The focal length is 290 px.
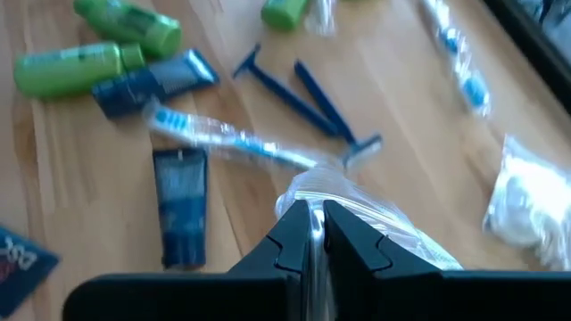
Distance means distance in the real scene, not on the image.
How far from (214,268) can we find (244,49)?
20.8 centimetres

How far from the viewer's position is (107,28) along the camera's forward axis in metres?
0.263

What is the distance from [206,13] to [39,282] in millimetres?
276

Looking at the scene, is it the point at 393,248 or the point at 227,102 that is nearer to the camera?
the point at 393,248

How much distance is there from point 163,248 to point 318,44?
9.50 inches

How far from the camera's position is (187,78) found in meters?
0.258

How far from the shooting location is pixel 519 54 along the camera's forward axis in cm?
32.5

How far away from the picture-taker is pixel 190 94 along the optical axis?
26.7 cm

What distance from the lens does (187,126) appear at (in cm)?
24.3

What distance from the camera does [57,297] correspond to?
0.656 feet

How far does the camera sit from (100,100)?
232mm

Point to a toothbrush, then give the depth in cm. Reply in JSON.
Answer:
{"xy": [231, 138], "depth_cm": 24.8}

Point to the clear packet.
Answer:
(375, 222)

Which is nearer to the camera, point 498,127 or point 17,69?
point 17,69

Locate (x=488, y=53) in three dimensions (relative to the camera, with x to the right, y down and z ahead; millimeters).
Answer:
(222, -119, 321)

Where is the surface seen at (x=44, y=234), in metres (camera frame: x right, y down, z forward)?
(-0.185, 0.056, 0.213)

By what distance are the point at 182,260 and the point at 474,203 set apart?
0.246m

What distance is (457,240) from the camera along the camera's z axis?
24.2cm

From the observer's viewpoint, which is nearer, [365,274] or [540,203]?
[365,274]
